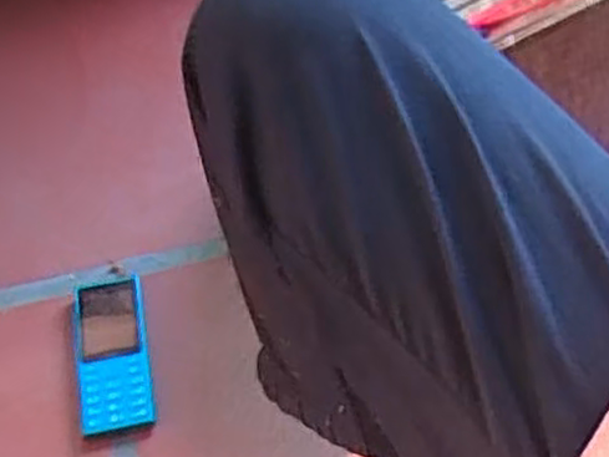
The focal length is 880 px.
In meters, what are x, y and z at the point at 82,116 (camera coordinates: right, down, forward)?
(-0.211, -0.107, 0.850)

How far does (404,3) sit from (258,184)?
9.0 cm

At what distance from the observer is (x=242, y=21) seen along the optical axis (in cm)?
33.0

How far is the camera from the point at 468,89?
1.082ft

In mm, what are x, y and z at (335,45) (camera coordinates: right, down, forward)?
(11, -67, 322)

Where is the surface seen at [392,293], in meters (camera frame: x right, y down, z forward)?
(0.033, 0.024, 0.325)

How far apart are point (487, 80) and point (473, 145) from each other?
0.031 m

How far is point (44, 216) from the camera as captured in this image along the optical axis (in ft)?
2.599

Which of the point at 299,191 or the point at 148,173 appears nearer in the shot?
the point at 299,191

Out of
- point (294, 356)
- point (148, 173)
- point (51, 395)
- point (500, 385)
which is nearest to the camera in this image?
point (500, 385)

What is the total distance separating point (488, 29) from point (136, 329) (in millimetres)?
440

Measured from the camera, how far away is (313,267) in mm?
326

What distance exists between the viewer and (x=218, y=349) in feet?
2.133

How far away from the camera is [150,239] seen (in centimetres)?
76.1

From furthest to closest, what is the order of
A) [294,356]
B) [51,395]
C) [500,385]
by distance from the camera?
[51,395], [294,356], [500,385]

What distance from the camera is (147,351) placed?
2.168ft

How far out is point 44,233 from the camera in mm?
783

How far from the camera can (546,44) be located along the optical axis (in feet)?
1.658

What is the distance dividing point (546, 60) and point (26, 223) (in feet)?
1.586

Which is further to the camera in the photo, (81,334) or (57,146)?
(57,146)

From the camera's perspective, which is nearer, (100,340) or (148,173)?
(100,340)

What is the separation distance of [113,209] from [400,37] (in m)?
0.507

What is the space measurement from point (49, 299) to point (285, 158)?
1.358 feet
